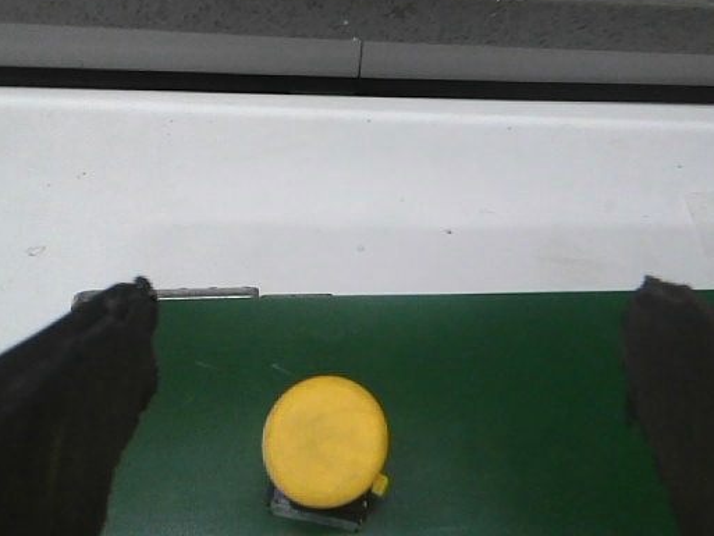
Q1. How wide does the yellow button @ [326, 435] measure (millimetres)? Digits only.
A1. 39

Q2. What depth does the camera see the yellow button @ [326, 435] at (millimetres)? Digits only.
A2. 219

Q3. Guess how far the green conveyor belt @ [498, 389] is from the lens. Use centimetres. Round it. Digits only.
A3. 29

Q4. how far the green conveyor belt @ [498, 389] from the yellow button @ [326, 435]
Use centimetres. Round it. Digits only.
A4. 10

